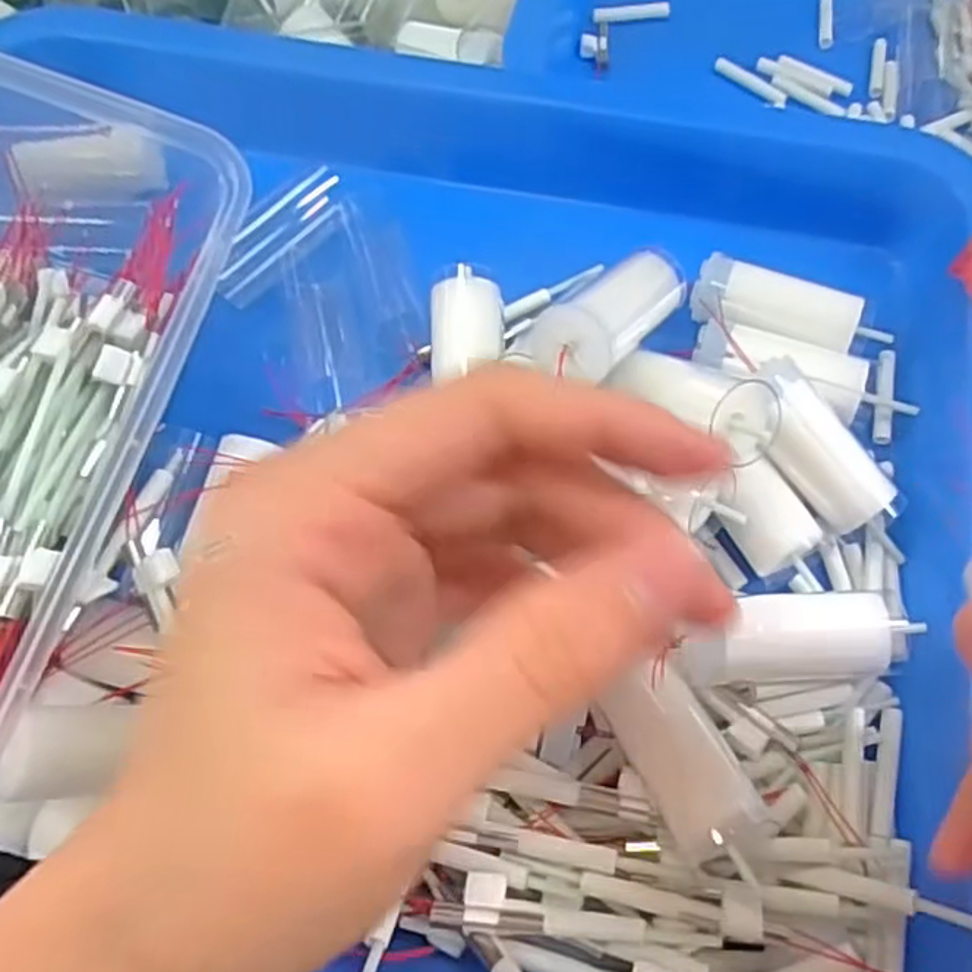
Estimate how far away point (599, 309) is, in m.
0.21
